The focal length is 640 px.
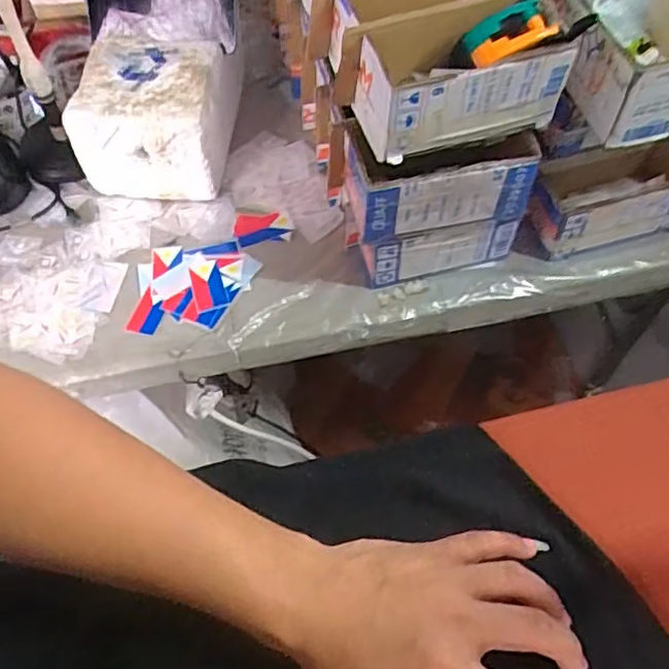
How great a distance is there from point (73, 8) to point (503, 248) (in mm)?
708

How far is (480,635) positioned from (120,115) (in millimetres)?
560

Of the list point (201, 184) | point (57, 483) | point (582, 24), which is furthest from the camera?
point (201, 184)

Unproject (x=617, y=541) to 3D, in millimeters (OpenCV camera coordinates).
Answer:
(176, 129, 400)

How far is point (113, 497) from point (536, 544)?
248mm

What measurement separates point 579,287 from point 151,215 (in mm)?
476

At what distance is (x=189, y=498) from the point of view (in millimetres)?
331

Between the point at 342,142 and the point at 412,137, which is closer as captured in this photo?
the point at 412,137

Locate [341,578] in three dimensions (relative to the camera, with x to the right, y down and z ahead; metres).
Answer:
(0.004, 0.131, 0.344)

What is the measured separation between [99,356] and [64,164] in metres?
0.277

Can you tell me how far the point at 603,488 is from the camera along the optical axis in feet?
1.357

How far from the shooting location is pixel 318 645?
32.7cm

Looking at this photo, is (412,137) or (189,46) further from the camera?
(189,46)

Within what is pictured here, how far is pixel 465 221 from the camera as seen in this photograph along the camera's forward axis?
594 millimetres

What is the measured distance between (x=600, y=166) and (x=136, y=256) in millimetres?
507

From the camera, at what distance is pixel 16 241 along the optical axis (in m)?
0.711

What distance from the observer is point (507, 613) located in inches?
13.36

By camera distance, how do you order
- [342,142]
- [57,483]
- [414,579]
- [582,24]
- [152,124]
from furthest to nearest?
[152,124] > [342,142] > [582,24] > [414,579] > [57,483]

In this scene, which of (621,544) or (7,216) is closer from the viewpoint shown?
(621,544)

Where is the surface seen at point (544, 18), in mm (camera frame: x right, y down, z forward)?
(162, -244, 493)

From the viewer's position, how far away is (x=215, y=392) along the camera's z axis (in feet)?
2.254

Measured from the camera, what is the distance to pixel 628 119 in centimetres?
52.3

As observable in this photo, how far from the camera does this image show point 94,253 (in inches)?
27.45
